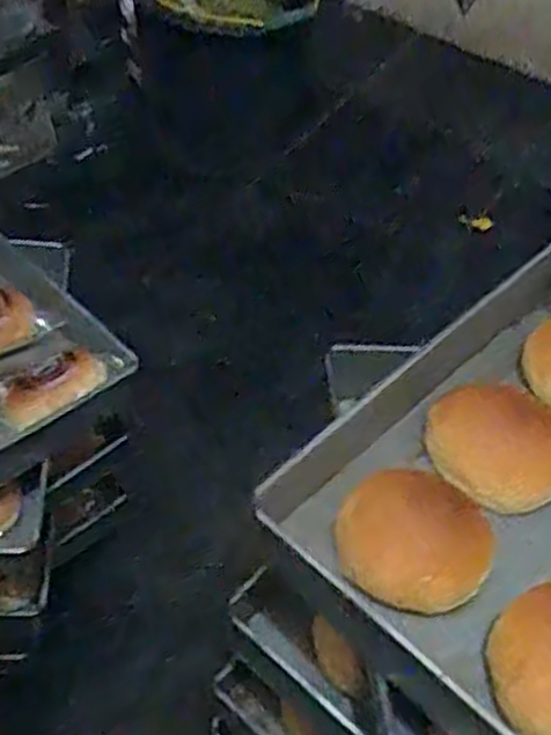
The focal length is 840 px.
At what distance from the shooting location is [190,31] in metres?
1.451

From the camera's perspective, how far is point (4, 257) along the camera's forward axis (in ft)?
3.007

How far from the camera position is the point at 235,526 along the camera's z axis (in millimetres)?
1004

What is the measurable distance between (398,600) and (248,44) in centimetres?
125.3

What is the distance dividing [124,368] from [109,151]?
3.025ft

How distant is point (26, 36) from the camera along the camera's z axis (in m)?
1.376

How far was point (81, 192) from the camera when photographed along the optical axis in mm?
1560

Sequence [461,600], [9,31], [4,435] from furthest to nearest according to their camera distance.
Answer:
1. [9,31]
2. [4,435]
3. [461,600]

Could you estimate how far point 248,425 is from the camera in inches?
39.75

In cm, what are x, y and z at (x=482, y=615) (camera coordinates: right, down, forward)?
(13.4, 16.1, 54.4)

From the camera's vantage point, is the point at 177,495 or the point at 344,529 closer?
the point at 344,529

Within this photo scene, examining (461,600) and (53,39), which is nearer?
(461,600)

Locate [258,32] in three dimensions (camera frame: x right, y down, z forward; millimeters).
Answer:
(-30, -581, 1494)

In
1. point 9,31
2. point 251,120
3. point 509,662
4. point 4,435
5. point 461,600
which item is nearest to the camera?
point 509,662

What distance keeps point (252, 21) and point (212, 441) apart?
81.7 cm

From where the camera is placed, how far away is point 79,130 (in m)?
1.588

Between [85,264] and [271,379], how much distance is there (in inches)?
25.92

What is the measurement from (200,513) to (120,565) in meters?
0.112

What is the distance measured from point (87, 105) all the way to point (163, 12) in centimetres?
24.6

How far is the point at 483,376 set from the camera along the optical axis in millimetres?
681

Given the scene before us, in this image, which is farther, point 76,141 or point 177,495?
point 76,141

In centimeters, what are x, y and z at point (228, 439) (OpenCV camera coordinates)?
(-5.7, 8.7, 100.6)

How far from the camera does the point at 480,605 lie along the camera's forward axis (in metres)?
0.547
